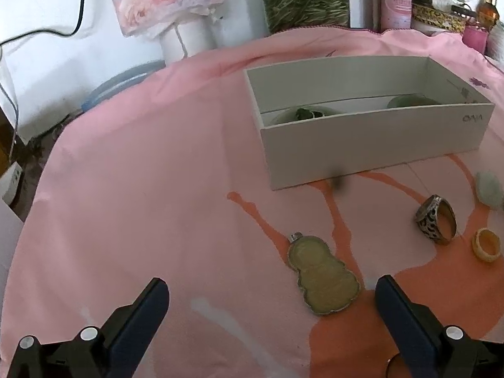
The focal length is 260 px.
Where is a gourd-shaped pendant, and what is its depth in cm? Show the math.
Position in the image: (322, 276)
Opposite edges: (299, 288), (336, 256)
Size in pixels = √((336 - 299)² + (288 - 256)²) = 49 px
Real size ≈ 2.5 cm
Distance = focal length · real size / size in pixels = 260 · 2.5 / 49 = 13.3 cm
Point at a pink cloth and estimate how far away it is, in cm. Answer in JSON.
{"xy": [147, 195], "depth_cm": 17.3}
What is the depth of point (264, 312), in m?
0.12
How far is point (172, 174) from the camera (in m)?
0.18
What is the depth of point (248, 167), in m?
0.18
